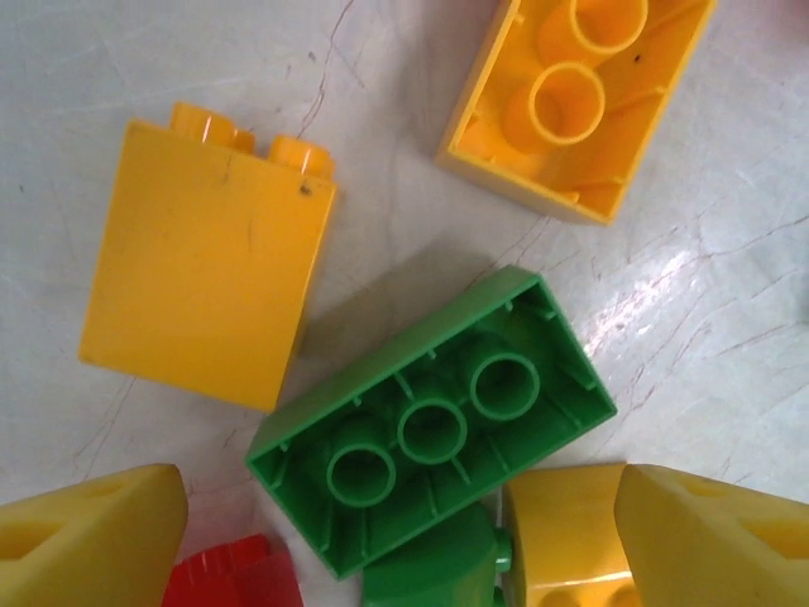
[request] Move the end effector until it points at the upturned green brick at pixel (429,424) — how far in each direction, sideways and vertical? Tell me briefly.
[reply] 0.6 cm right and 0.6 cm up should do it.
